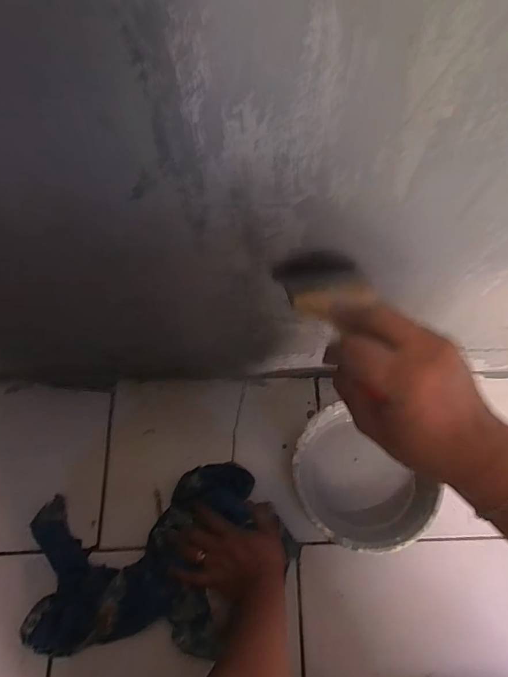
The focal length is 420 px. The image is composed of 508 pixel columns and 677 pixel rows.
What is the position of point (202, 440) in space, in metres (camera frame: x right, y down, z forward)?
(-0.076, 0.154, 0.632)

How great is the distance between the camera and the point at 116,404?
65.0cm

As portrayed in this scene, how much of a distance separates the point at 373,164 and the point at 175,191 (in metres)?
0.135

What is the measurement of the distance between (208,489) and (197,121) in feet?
1.531

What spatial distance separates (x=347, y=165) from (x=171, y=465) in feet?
1.591

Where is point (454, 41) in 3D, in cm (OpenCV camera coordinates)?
(9.7, -14.3, 20.6)

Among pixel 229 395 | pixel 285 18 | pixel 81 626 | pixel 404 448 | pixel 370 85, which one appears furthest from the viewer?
pixel 229 395

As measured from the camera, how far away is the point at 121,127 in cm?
25.4

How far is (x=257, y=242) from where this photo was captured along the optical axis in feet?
1.164

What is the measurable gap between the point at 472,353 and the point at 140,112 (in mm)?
553

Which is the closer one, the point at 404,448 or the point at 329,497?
the point at 404,448

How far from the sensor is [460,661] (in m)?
0.525

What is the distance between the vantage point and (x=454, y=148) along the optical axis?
0.873 ft

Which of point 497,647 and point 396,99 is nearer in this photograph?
point 396,99

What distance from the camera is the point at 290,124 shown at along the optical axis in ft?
0.818

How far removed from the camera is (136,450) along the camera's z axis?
624 mm

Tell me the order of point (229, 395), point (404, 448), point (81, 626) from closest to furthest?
point (404, 448) < point (81, 626) < point (229, 395)

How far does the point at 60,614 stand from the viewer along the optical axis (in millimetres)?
515

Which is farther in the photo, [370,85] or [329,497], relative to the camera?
[329,497]

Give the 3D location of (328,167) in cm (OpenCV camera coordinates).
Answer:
(4.9, -11.1, 28.0)

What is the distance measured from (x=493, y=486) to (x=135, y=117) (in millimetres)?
296

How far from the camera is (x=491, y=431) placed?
0.828ft

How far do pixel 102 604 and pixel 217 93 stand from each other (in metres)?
0.557
